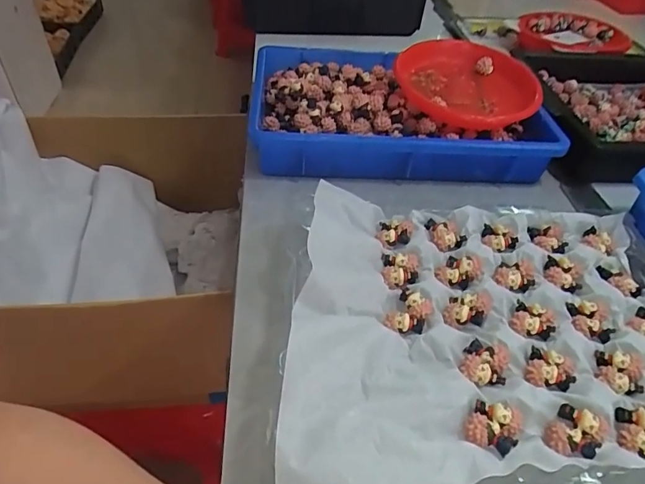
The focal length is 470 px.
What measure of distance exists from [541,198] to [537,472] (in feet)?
1.275

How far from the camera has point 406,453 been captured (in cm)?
27.9

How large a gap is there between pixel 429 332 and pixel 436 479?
0.360 ft

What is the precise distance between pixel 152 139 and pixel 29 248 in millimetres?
263

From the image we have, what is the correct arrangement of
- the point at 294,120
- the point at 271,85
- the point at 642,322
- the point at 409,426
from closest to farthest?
the point at 409,426 < the point at 642,322 < the point at 294,120 < the point at 271,85

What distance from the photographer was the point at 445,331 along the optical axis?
0.357 metres

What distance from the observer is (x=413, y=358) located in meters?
0.348

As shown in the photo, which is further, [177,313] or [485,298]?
[177,313]

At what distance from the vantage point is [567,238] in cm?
45.7

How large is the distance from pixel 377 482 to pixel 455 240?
24.0 cm

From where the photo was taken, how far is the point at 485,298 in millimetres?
384

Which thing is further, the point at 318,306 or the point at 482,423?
the point at 318,306

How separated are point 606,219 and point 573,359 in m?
0.185

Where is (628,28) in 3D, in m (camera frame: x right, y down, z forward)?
(0.702, -0.490, 1.072)

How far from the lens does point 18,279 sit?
22.23 inches

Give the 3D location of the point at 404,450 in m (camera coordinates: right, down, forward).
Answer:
(0.049, 0.125, 0.279)

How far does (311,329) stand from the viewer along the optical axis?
1.087 ft

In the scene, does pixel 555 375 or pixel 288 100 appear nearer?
pixel 555 375

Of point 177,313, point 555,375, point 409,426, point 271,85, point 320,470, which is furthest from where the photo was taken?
point 271,85

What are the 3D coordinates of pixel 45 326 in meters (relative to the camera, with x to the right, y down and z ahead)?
(-0.273, 0.083, 0.460)

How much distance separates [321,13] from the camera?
859mm

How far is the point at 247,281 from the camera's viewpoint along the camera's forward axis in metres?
0.437

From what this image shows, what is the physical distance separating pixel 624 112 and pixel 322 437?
2.147 feet
